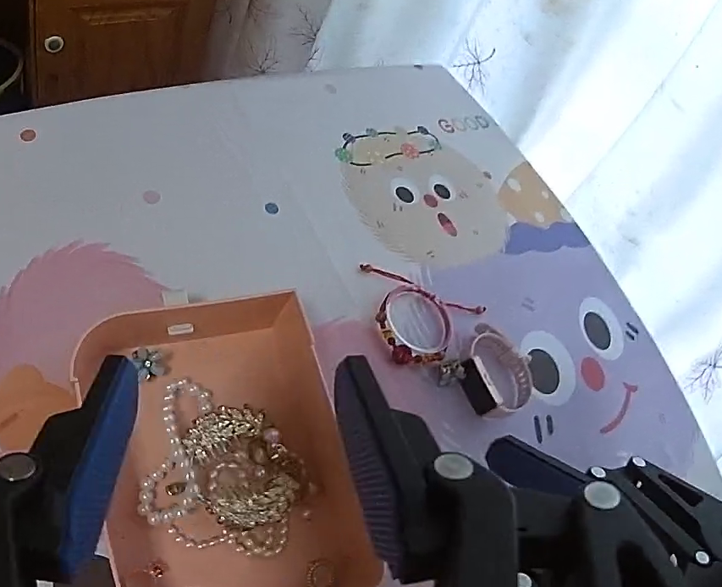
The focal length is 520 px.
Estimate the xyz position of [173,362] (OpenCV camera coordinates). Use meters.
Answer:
(-0.110, 0.043, 0.295)

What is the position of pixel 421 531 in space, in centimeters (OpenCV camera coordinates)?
(1.1, 3.8, 7.7)

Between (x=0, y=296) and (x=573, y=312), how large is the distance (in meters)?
0.477

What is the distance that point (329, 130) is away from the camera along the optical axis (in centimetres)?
46.3

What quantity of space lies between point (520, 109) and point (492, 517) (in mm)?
571

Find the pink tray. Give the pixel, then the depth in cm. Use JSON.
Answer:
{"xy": [201, 307], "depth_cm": 27.5}

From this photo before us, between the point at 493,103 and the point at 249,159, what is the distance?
0.337 metres

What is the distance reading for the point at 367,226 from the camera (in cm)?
41.9

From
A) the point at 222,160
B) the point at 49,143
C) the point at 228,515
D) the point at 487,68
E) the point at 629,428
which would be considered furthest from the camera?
the point at 487,68

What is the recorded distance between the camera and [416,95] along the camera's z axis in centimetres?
55.5

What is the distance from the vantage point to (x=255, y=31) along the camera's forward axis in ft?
2.559

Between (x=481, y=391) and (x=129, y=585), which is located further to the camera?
(x=481, y=391)

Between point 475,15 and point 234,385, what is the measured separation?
512mm

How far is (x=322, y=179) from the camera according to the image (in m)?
0.426

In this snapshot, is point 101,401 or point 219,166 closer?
point 101,401

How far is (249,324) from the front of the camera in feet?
1.036

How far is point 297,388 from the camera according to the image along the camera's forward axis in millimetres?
309

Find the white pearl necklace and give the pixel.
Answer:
(168, 481)

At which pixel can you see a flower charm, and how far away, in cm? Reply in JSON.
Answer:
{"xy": [151, 364], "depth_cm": 27.8}

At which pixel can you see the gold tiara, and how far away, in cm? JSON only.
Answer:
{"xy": [244, 456], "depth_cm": 28.6}

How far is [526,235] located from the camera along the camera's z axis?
0.504 metres
